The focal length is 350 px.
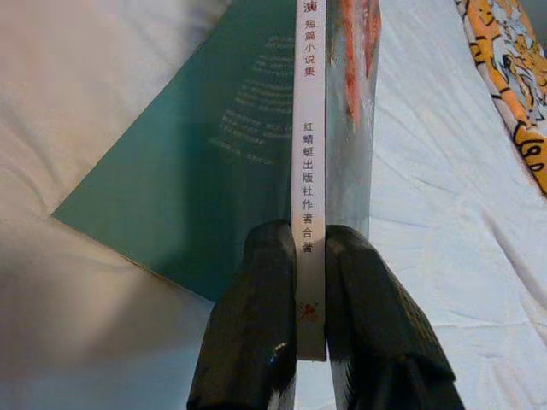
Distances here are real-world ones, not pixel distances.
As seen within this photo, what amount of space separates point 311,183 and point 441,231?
0.709ft

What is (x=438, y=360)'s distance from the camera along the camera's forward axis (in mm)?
60

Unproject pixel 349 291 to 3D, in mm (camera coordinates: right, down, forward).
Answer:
(14, 16, 66)

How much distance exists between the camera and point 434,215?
26.7 cm

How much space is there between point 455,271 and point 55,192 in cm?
25.8

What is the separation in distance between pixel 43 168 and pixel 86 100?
1.21 inches

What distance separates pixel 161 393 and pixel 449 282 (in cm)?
21.3

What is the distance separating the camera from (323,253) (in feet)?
0.275

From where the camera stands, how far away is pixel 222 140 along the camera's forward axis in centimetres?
15.7

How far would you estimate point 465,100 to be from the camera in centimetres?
42.6

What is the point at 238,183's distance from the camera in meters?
0.154

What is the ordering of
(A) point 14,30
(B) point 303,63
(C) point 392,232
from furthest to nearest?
(C) point 392,232 → (A) point 14,30 → (B) point 303,63

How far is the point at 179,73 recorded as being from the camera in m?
0.155

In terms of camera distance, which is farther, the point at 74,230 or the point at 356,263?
the point at 74,230

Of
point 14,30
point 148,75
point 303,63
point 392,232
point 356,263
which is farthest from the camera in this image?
point 392,232

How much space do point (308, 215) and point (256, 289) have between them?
0.027 meters

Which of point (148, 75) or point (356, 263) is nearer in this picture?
point (356, 263)

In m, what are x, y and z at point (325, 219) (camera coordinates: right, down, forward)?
(0.012, 0.004, 0.086)

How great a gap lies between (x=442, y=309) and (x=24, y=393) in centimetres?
22.7

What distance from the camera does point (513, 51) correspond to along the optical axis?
636 mm

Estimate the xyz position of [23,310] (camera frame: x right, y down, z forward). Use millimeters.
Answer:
(-69, 29, 94)

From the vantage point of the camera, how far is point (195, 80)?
0.522 feet

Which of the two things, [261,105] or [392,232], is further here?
[392,232]
